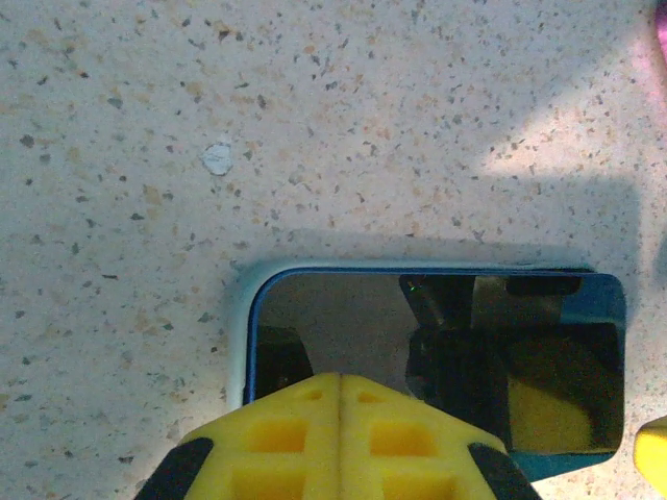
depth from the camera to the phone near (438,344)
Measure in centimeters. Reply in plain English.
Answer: The distance from the camera to the phone near (438,344) is 12.7 centimeters.
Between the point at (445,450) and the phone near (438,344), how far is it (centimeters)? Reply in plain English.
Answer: The Euclidean distance from the phone near (438,344) to the point at (445,450) measures 6.8 centimeters.
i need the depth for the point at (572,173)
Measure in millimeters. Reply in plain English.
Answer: From where the picture was taken, the point at (572,173) is about 168 millimeters away.
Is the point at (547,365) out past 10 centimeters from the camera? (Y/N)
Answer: Y
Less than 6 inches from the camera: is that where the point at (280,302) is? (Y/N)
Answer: Y
